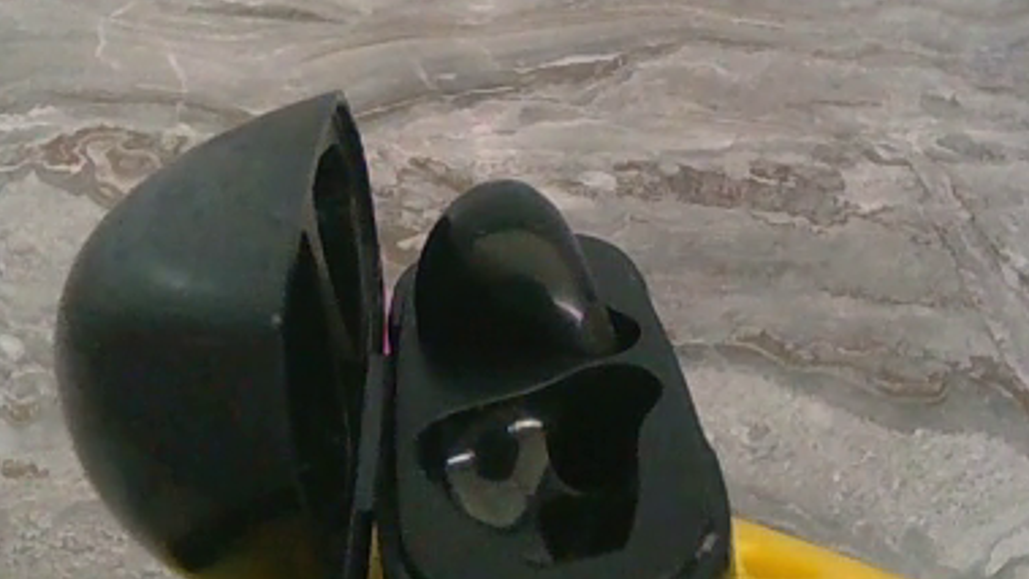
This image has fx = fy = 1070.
Query: Looking at this photo, which side of the lid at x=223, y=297 holds the seated earbud at x=500, y=278, right or left?
Result: right
Query: Sweeping a vertical line from the image's left edge toward its right, would it reach the lid before the seated earbud at x=500, y=278?
Result: yes
